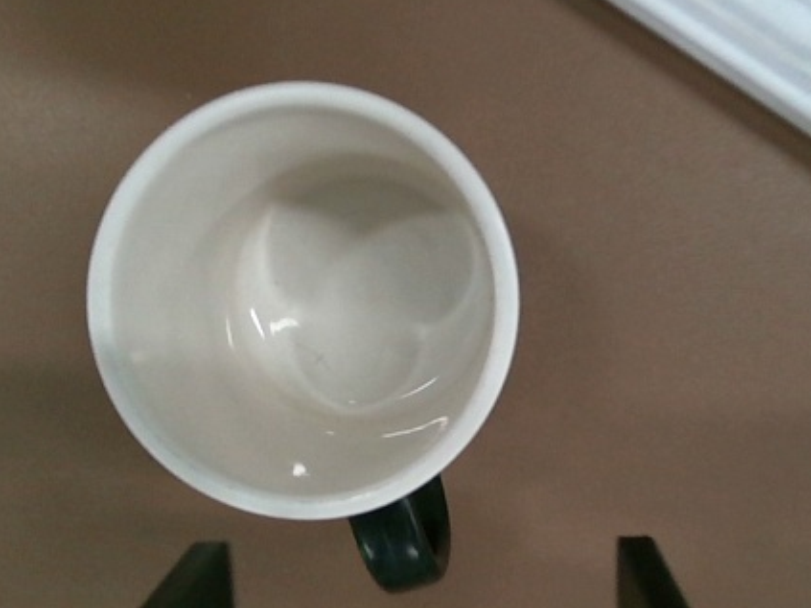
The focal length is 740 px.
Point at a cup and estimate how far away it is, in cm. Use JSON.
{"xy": [303, 275], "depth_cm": 22.4}
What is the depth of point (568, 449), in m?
0.242
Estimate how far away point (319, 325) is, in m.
0.226
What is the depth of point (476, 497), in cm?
24.4
